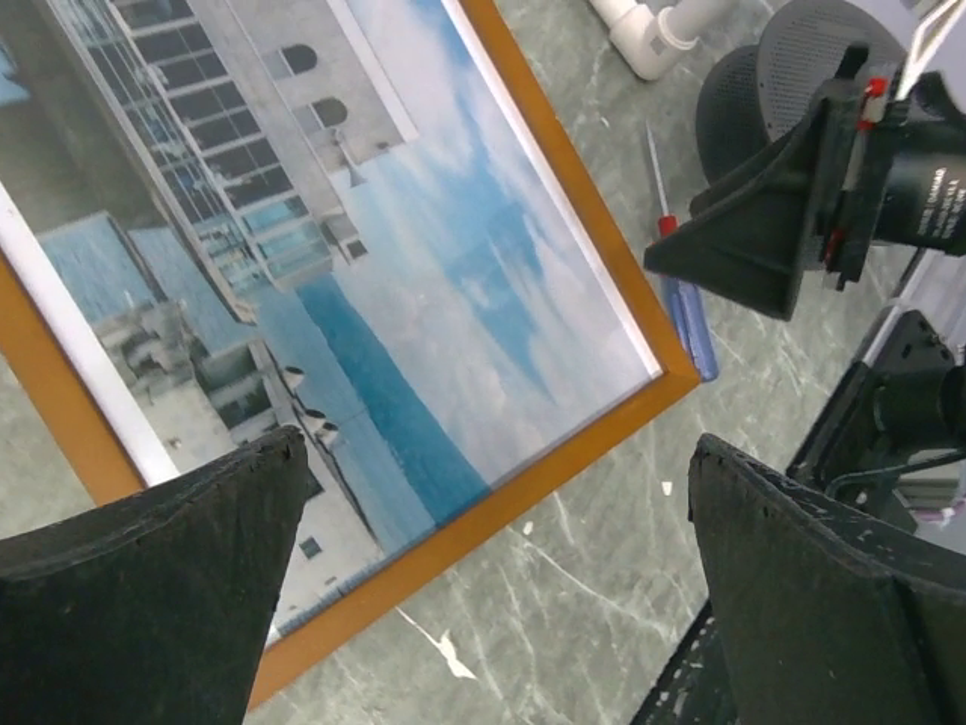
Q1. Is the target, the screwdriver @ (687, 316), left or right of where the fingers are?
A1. Pretty sure it's right.

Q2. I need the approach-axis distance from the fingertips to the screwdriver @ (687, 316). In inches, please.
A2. The screwdriver @ (687, 316) is 9.3 inches ahead.

